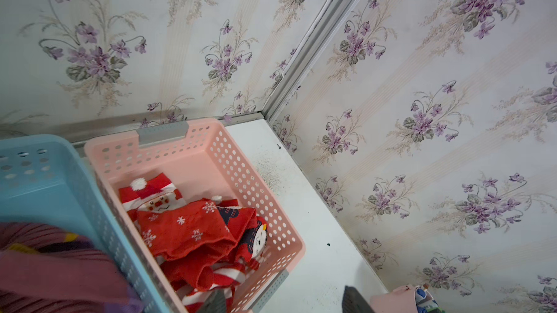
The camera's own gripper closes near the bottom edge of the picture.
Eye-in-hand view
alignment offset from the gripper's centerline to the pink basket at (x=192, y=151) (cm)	19.1 to the left, 6.0 down
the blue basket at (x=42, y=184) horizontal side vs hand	left
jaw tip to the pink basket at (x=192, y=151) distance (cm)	40.2
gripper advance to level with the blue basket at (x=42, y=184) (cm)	18.2
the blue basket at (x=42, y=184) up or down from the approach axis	down
